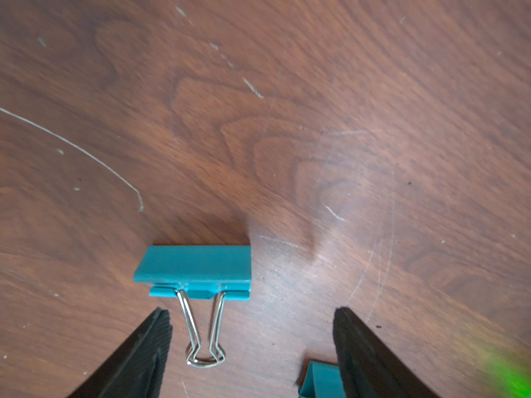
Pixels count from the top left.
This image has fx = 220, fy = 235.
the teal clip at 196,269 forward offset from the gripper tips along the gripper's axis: 1.3 centimeters
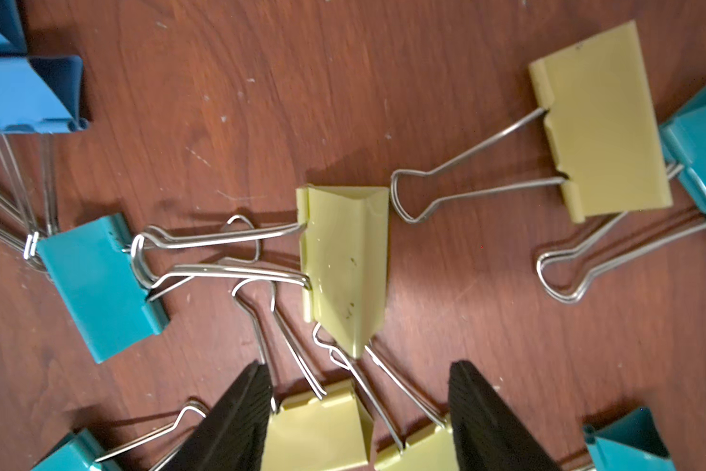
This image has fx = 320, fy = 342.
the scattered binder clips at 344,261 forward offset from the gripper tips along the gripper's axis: 2.3 centimeters
